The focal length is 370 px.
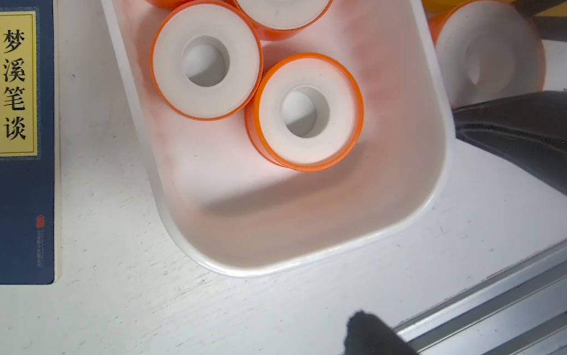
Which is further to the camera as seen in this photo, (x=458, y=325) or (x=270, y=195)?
(x=458, y=325)

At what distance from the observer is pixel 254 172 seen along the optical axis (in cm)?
26.3

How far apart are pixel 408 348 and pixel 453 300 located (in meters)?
0.243

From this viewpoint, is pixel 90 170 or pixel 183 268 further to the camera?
pixel 183 268

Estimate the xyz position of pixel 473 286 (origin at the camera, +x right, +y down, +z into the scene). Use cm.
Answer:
(12.6, 6.8, 31.8)

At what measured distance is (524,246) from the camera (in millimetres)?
326

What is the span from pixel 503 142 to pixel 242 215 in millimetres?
151

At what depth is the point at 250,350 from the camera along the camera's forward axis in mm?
276

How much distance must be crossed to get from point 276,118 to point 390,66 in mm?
74

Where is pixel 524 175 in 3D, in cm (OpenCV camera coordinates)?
(16.3, -0.5, 32.1)

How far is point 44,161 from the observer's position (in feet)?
0.697

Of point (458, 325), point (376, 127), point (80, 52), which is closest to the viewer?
point (80, 52)

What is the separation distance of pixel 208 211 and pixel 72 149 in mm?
103

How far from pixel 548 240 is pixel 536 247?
0.010m

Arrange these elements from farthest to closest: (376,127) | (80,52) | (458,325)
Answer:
1. (458,325)
2. (376,127)
3. (80,52)

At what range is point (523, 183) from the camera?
1.054ft

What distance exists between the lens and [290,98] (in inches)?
10.52

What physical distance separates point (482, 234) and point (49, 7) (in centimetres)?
33.6

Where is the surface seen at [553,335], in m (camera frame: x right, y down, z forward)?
(0.180, 0.100, 0.338)

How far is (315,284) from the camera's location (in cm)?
28.5

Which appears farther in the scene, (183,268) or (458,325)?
(458,325)

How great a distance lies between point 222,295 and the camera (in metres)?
0.267

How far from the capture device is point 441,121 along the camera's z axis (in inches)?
8.86
